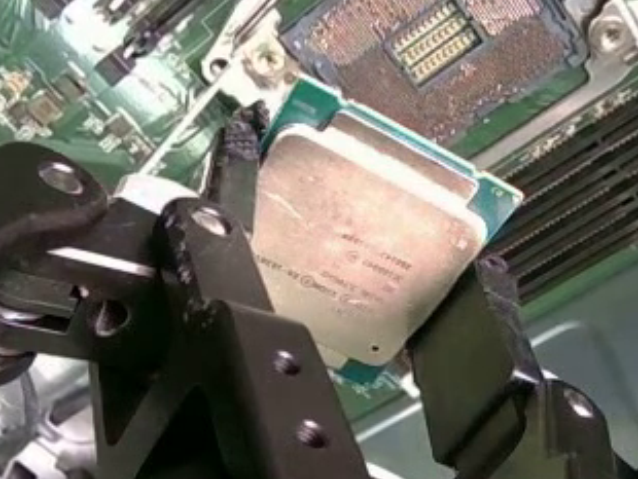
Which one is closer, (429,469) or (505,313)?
(505,313)

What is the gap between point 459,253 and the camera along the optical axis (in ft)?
0.484

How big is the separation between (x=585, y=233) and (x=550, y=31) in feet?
0.198

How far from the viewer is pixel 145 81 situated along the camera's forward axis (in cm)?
21.4

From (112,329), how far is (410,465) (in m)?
0.154

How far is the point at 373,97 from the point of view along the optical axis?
0.212 m

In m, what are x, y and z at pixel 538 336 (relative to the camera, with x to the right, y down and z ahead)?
(0.066, 0.029, 0.246)

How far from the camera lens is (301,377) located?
8.8 cm

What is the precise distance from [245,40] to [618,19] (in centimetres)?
9.1

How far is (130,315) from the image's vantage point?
0.366ft

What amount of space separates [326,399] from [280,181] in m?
0.062

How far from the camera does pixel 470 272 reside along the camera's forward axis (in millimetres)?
148

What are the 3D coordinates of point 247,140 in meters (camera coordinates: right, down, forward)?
(-0.013, -0.017, 0.146)

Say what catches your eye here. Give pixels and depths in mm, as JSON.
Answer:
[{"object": "cpu", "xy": [373, 253], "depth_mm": 146}]

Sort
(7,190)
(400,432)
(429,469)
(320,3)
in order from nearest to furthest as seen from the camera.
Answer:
(7,190) < (320,3) < (429,469) < (400,432)

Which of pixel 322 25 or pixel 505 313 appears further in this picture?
pixel 322 25

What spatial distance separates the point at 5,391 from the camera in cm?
28.6

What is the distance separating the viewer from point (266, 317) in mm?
95
